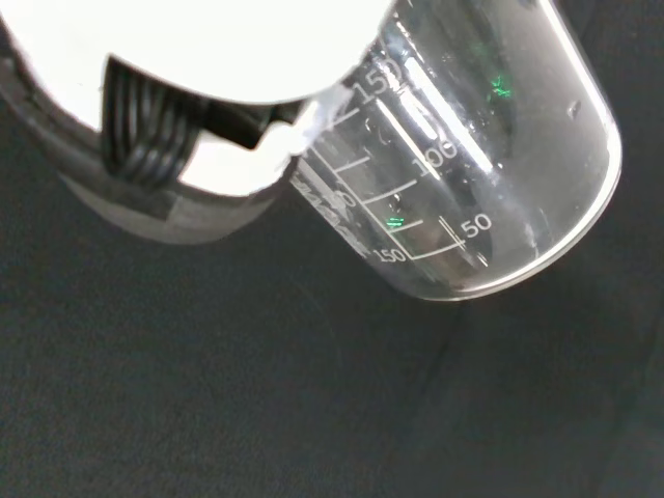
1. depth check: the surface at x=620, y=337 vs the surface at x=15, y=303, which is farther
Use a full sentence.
Of the surface at x=620, y=337 and the surface at x=15, y=303, the camera is farther from the surface at x=620, y=337.
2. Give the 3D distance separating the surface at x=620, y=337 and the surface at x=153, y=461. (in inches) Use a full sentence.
A straight line from the surface at x=620, y=337 to the surface at x=153, y=461 would be 13.8 inches long.
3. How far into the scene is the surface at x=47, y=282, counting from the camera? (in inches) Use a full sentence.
The z-distance from the camera to the surface at x=47, y=282 is 9.6 inches.
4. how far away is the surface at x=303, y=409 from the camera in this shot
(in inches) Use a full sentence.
Looking through the camera, the surface at x=303, y=409 is about 12.6 inches away.
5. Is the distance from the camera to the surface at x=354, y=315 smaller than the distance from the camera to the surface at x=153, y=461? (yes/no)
No
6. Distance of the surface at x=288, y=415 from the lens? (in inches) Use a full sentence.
The camera is separated from the surface at x=288, y=415 by 12.5 inches.
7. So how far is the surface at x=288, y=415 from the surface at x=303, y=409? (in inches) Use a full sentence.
As the crow flies, the surface at x=288, y=415 to the surface at x=303, y=409 is 0.3 inches.
